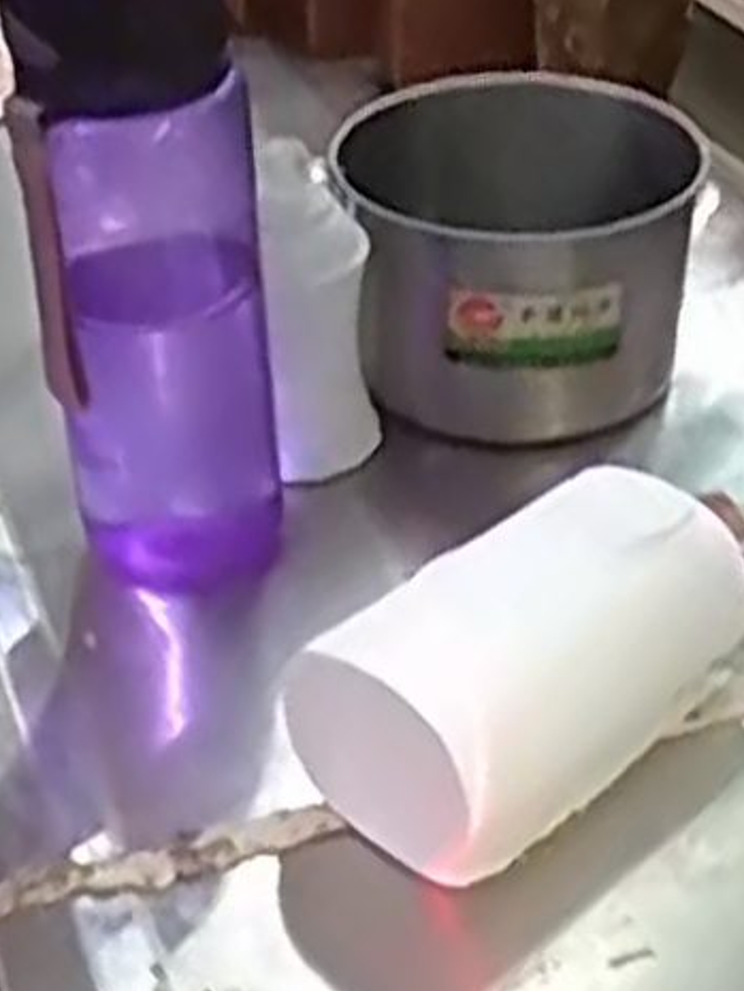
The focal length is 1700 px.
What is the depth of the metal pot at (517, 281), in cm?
65.7
